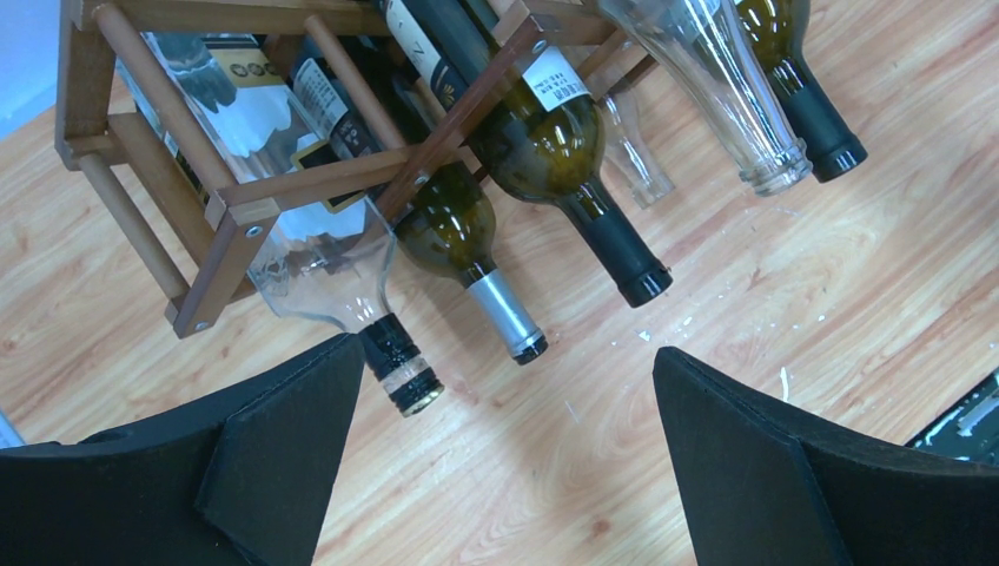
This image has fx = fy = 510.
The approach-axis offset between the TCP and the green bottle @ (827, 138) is 18.3 cm.
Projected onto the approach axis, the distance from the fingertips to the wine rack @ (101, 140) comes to 16.1 cm.
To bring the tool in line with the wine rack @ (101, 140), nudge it left.
